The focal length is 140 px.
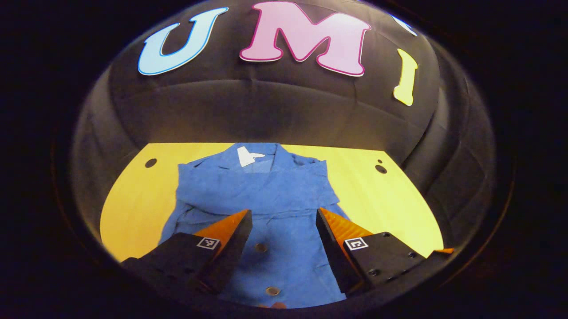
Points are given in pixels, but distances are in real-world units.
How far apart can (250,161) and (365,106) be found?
0.436 m

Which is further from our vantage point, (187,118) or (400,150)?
(400,150)

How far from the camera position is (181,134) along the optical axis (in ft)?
1.366

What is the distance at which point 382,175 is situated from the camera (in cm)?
42.9

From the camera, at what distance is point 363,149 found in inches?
21.60

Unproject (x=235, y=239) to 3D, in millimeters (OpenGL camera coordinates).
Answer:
(-38, -68, -91)

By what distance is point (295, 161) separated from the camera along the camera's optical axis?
0.435 meters

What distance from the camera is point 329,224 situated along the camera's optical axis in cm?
10.8

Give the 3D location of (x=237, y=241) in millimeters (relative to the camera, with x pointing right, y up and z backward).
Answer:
(-38, -72, -94)

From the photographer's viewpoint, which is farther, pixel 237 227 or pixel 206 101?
pixel 206 101

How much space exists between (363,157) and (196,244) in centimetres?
58.7

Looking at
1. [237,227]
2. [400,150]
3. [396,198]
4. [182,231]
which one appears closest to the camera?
[237,227]

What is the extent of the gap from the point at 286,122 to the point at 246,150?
0.167 meters

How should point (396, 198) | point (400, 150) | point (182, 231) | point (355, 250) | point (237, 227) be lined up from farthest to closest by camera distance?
point (400, 150)
point (396, 198)
point (182, 231)
point (237, 227)
point (355, 250)

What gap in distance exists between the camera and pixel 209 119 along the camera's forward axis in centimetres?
39.5

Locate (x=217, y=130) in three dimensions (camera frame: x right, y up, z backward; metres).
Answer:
(-0.225, 0.126, -0.432)

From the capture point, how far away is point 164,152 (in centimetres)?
40.9

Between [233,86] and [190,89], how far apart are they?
0.468ft

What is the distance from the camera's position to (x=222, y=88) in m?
0.324

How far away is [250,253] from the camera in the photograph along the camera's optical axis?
0.659ft

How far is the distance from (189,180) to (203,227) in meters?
0.153

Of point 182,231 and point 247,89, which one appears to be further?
point 247,89

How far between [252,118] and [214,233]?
0.398 m
